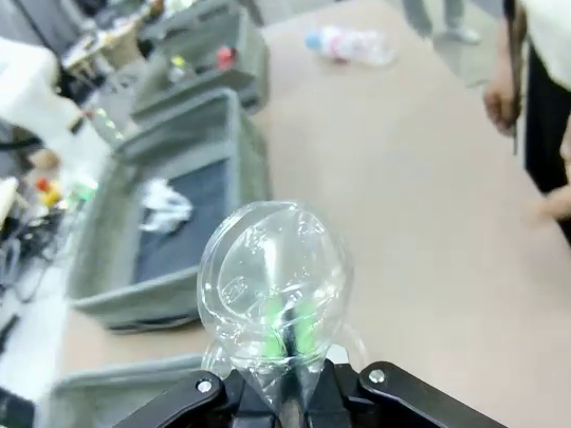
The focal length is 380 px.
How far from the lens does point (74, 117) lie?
0.770 meters

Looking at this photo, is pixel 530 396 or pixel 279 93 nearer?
pixel 530 396

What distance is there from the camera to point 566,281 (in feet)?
0.869

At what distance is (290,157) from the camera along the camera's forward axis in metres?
0.496

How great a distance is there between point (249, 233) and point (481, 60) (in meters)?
2.310

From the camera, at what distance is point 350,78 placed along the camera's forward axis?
570mm

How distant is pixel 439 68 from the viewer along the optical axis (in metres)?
0.513

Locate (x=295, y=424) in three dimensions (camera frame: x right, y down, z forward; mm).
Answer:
(3, 51, 85)

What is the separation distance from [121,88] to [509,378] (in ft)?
8.635

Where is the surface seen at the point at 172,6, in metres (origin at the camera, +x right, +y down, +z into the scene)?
(-0.648, -1.210, 1.964)

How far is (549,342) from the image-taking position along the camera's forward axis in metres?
0.243

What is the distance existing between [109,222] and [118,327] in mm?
161

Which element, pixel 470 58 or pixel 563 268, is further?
pixel 470 58

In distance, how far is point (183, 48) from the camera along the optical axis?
78.0 cm

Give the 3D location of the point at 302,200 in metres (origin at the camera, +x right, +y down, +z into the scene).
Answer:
(0.020, -0.016, 0.438)

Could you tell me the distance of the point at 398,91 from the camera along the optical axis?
0.507 meters

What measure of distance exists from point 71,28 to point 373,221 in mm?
5254

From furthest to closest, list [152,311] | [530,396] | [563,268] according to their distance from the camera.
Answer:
[152,311] > [563,268] > [530,396]

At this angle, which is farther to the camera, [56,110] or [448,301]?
[56,110]

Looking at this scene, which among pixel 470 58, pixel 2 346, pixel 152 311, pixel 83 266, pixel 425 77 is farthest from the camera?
pixel 470 58

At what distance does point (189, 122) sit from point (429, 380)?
443 mm

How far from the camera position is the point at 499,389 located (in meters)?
0.240

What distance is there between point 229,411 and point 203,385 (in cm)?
1.0
